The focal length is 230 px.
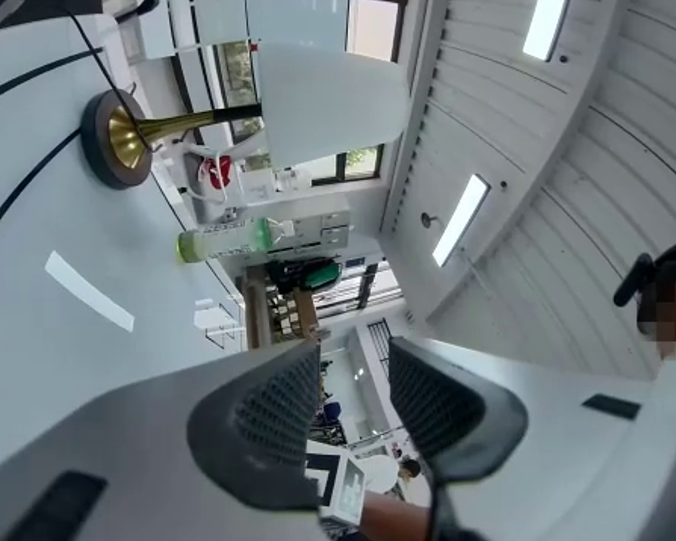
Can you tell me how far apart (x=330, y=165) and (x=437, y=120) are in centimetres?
165.1

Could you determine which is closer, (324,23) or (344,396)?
(324,23)

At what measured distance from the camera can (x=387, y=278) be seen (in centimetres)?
589.1

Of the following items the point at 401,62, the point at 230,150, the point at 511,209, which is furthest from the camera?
the point at 401,62

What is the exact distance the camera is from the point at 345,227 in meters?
3.327

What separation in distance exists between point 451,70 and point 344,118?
267.0cm

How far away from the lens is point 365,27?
5.403 ft

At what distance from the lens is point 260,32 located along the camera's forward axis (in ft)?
3.876

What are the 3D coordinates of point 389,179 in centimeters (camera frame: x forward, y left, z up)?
(336.0, -82.0, 144.6)

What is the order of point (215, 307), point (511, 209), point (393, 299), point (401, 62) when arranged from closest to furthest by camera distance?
point (215, 307), point (511, 209), point (401, 62), point (393, 299)

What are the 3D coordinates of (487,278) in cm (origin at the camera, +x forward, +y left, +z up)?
(215.8, -157.4, -13.4)

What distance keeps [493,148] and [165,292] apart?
2.375 metres

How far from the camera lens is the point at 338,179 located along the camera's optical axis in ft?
11.015

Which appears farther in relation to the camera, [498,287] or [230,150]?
[498,287]

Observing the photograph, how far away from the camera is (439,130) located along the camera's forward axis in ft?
7.220

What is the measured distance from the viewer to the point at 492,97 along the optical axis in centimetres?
137.7

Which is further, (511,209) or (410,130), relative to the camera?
(410,130)

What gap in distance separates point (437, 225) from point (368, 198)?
126.4 centimetres

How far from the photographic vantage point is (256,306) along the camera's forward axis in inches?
126.33

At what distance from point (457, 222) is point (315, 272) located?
263.2cm

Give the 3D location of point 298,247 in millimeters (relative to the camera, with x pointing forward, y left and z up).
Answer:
(3451, 603, 351)

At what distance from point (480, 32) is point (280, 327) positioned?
14.978 ft

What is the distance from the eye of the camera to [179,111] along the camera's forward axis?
5.349 ft
